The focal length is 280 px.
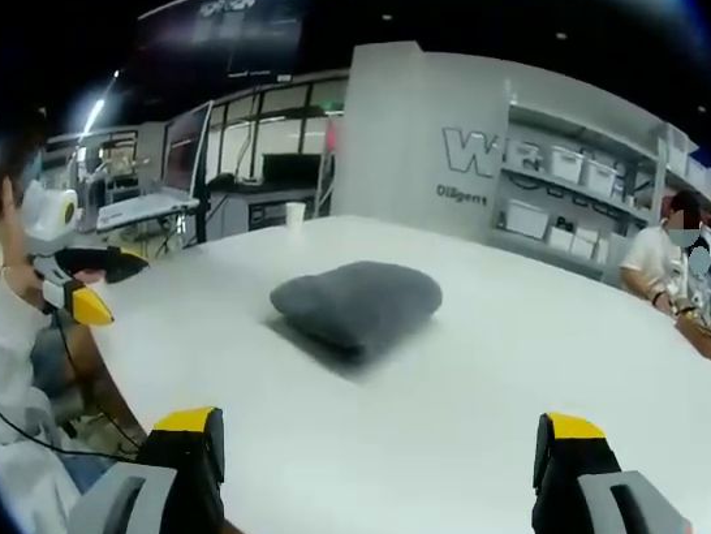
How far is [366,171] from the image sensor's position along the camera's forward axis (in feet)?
9.413

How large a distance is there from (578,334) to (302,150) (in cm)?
400.0

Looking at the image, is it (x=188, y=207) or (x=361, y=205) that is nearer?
(x=188, y=207)

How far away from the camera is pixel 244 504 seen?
0.127 meters

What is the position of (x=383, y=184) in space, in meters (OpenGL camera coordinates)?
(0.292, 0.889, -2.857)

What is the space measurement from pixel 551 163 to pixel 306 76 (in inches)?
133.99

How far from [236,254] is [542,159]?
7.549ft

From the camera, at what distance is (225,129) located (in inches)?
170.12

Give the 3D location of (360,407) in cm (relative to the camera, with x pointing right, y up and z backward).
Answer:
(0.3, -13.4, -24.1)

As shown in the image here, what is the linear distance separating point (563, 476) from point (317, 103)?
422.3 cm

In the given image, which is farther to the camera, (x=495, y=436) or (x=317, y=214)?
(x=317, y=214)

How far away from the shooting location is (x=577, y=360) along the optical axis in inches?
12.78

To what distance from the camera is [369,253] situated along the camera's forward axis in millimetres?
736

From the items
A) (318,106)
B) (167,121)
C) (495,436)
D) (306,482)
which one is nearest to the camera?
(306,482)

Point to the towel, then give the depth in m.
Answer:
[360,304], 0.319 m

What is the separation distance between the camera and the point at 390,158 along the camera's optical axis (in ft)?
9.026

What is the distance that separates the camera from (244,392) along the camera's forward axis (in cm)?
23.7

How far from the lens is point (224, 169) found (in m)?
4.526
